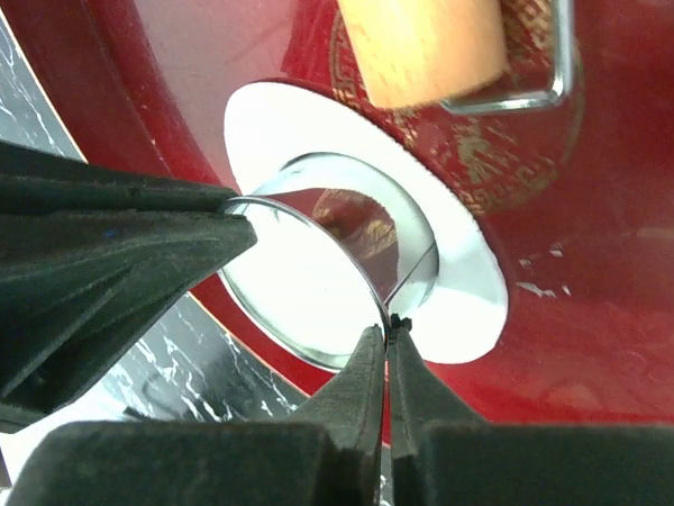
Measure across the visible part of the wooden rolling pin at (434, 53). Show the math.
Actual size ≈ 3.0 cm
Opposite edges: (355, 53), (506, 53)
Size in the image = 506 − 355 = 151 px
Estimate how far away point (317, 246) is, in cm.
15.2
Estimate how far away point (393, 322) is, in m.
0.144
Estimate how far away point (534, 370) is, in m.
0.172
